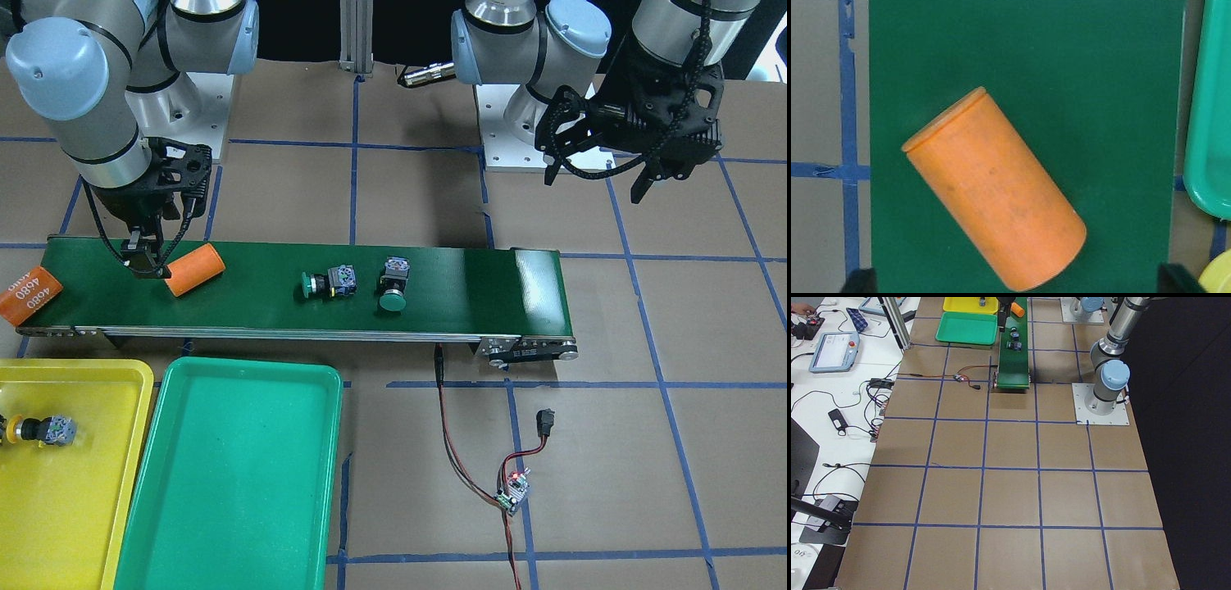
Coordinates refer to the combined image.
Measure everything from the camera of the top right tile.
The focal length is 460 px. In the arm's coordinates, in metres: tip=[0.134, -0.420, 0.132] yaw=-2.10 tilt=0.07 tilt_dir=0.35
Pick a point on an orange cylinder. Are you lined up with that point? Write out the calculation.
Orange cylinder: pixel (998, 191)
Going straight down, the gripper lands at: (1012, 245)
Error right in the image ≈ -0.006 m
Error up in the image ≈ 0.023 m
Image right, in the arm's axes = (cos(yaw), sin(yaw)) = (cos(-2.10), sin(-2.10)) = (-0.505, -0.863)
Image up, in the arm's axes = (-sin(yaw), cos(yaw)) = (0.863, -0.505)
Move = error right × image right + error up × image up = -0.006 × (-0.505, -0.863) + 0.023 × (0.863, -0.505) = (0.023, -0.006) m
Target = tip + move = (0.134, -0.420) + (0.023, -0.006) = (0.157, -0.426) m
Distance to move = √(0.023² + (-0.006)²) = 0.024 m
Lined up (within 0.02 m)? 0.024 ≥ 0.02, so no
